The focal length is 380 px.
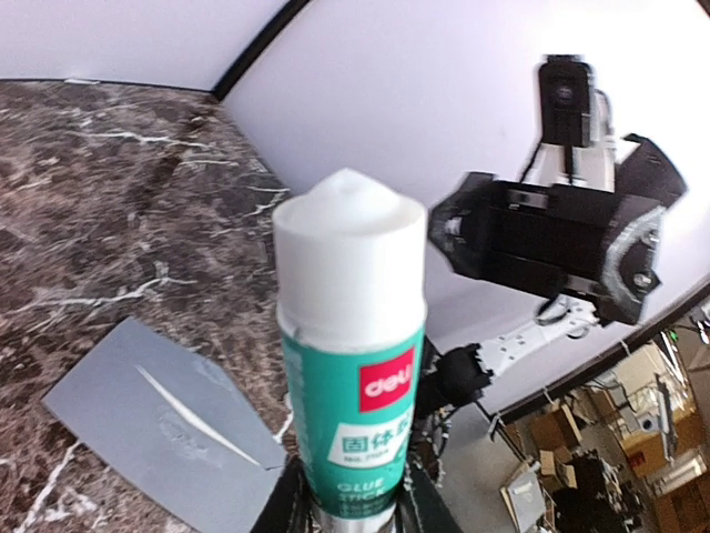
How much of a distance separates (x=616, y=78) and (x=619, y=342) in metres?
0.531

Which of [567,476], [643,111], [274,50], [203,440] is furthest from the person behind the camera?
[567,476]

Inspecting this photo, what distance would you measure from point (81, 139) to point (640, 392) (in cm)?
112.2

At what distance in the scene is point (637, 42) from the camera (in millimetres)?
485

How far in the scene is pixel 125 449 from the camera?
0.842 ft

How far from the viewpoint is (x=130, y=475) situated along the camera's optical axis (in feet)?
0.805

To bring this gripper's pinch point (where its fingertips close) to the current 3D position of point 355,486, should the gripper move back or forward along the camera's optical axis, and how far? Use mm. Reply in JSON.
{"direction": "back", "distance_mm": 27}

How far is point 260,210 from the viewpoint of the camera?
0.635 m

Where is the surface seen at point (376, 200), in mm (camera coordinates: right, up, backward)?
(4, 9, -52)

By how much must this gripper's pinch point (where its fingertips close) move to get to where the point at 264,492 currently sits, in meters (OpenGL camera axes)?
(-0.082, -0.166, -0.232)

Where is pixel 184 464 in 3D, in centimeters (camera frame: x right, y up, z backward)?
(-14.3, -17.4, -28.7)

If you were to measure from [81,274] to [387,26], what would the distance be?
694 millimetres

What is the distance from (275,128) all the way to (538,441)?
12.343 feet

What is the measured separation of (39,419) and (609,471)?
4.084m

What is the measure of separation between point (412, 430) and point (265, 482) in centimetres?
30.1

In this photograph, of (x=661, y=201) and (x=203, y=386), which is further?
(x=203, y=386)

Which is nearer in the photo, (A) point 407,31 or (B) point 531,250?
(B) point 531,250

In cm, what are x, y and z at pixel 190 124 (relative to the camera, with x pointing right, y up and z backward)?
(-28.4, 26.1, -62.3)

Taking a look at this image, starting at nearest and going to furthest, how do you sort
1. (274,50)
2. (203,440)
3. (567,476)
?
(203,440), (274,50), (567,476)

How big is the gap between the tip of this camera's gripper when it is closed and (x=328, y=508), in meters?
0.023

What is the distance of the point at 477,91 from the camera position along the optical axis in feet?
2.095

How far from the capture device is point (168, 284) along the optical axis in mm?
400

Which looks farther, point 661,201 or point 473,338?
point 473,338

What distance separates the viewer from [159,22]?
1.666ft

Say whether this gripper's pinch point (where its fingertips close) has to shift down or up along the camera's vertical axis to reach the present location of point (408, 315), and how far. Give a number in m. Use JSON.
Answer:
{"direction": "up", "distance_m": 0.047}

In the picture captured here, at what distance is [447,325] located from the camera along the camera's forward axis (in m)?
0.795

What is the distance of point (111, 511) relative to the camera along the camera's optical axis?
0.217 metres
